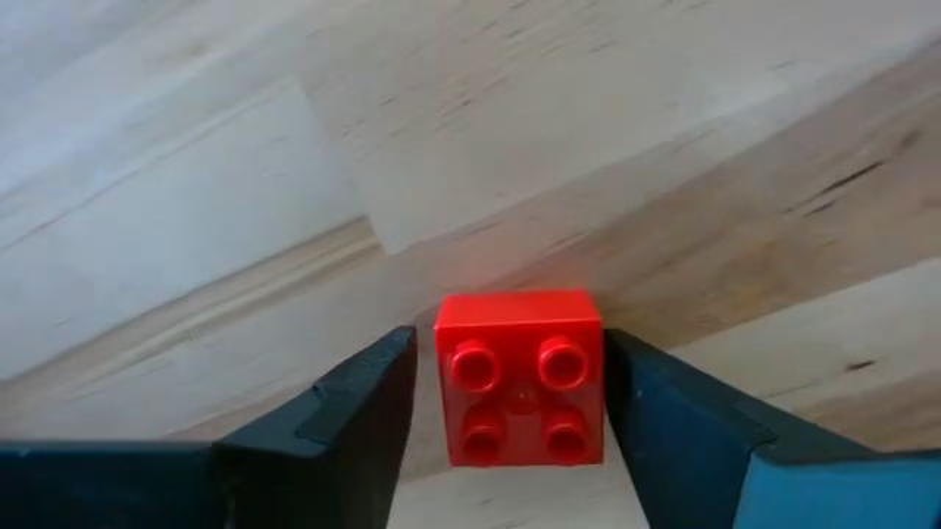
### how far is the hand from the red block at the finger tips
0.020 m, roughly.

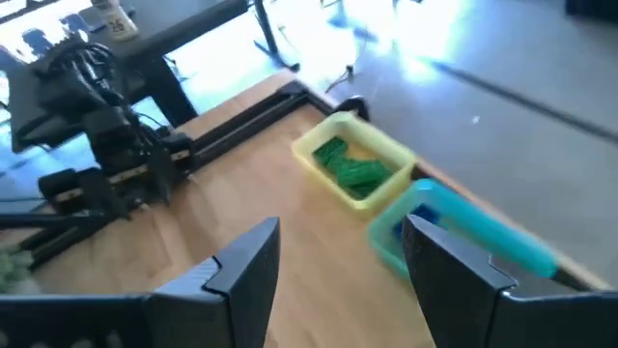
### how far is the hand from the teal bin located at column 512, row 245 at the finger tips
0.376 m, roughly.

